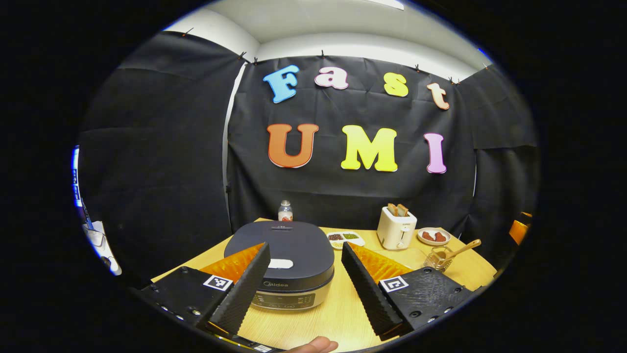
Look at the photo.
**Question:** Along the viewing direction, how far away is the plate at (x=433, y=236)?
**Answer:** 55.6 centimeters

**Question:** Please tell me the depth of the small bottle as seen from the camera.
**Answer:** 64.2 centimeters

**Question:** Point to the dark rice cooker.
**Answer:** (x=289, y=264)

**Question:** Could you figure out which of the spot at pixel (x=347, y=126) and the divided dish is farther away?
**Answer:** The spot at pixel (x=347, y=126)

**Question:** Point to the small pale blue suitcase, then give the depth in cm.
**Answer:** I can't tell, because I don't see any small pale blue suitcase.

